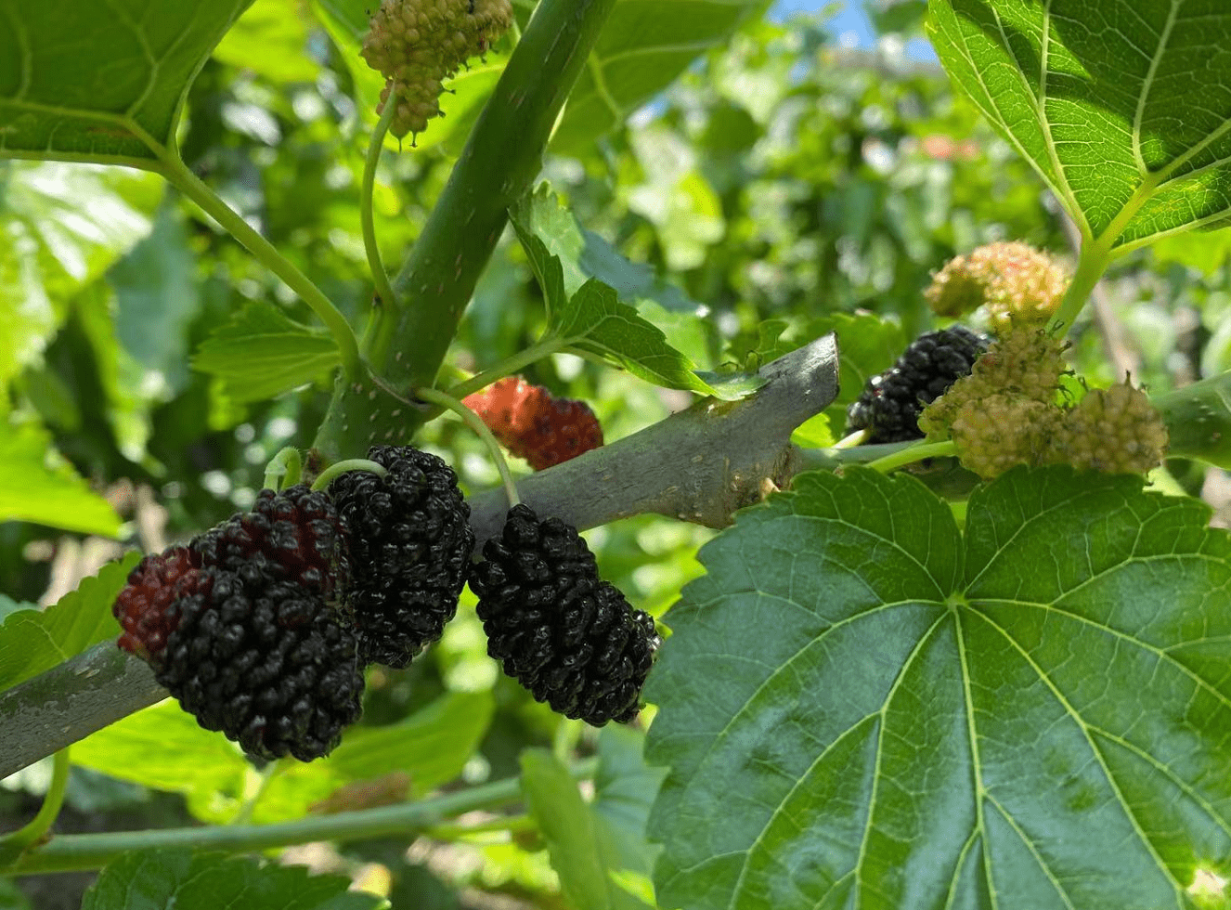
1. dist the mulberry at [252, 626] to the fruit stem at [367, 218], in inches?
2.0 in
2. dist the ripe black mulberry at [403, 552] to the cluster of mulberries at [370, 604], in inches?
0.3 in
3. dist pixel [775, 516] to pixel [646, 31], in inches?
4.2 in
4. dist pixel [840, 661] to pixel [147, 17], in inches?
3.8 in
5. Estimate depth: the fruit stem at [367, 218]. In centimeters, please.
18.9 cm
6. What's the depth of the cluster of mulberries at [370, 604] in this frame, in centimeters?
17.9 cm
